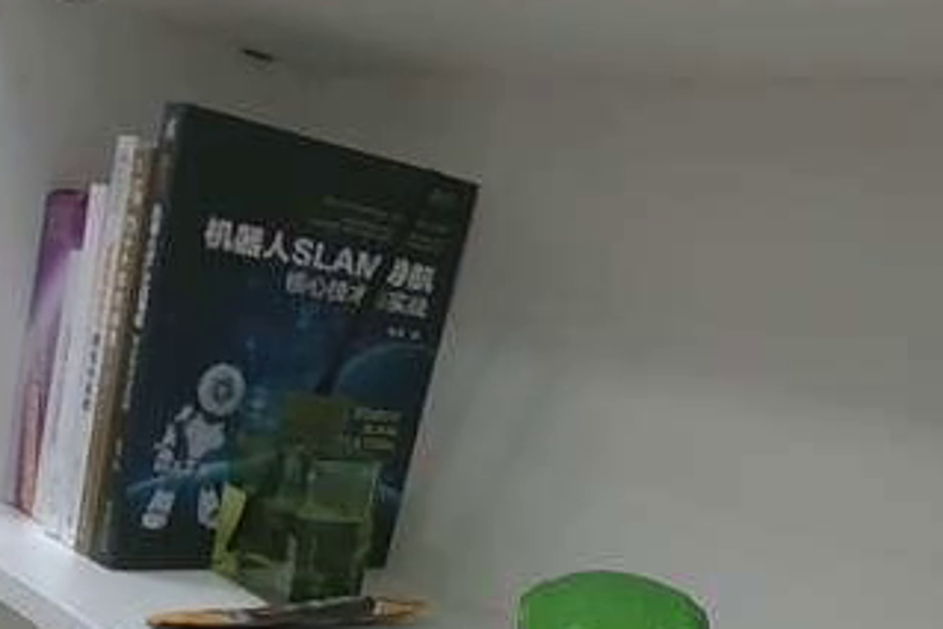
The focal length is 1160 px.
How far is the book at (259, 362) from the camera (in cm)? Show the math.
Physical size ≈ 18.9 cm
Opposite edges: (124, 329), (420, 401)
Apparent size = √((420 - 124)² + (401 - 329)²) = 305 px
Distance = focal length · physical size / apparent size = 1160 · 18.9 / 305 = 71.9 cm
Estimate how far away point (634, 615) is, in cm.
22.2
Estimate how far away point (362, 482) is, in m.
0.634
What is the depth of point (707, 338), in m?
0.611
